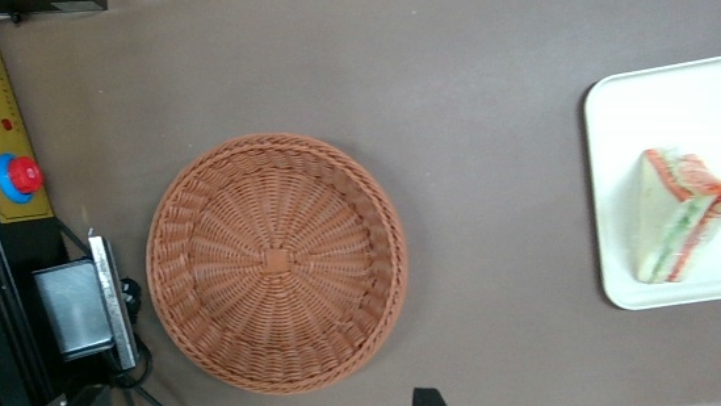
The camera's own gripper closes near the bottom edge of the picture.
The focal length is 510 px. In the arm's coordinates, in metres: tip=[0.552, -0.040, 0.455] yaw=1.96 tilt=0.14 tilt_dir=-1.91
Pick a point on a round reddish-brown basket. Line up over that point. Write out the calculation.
Round reddish-brown basket: at (276, 251)
Spot straight below the gripper: (331, 248)
Offset right in the image ≈ -0.064 m
Offset up in the image ≈ -0.002 m
Image right, in the arm's axes = (cos(yaw), sin(yaw)) = (cos(1.96), sin(1.96)) = (-0.379, 0.925)
Image up, in the arm's axes = (-sin(yaw), cos(yaw)) = (-0.925, -0.379)
Move = offset right · image right + offset up · image up = -0.064 · (-0.379, 0.925) + (-0.002) · (-0.925, -0.379) = (0.026, -0.058) m
Target = tip + move = (0.552, -0.040) + (0.026, -0.058) = (0.578, -0.098) m
Length of the move = √(0.026² + (-0.058)²) = 0.064 m
Lined up already (within 0.02 m)? 0.064 ≥ 0.02, so no
